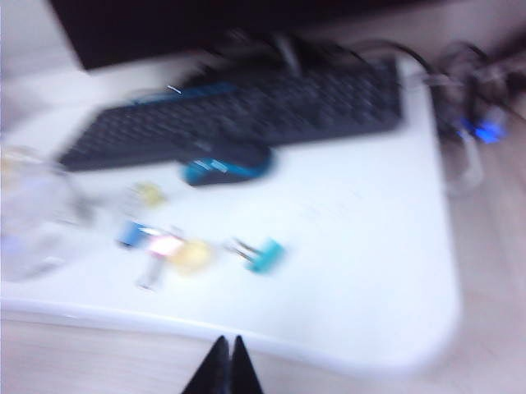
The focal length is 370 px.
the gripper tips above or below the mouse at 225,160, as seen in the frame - Below.
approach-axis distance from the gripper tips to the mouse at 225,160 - 25.9 centimeters.
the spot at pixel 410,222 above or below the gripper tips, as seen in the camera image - Above.
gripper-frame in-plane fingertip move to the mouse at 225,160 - Left by 3.7 centimeters; down by 7.6 centimeters.
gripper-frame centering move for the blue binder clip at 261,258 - Right by 0.2 centimeters; down by 9.6 centimeters.
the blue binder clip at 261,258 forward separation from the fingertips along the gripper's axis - 14.2 centimeters.
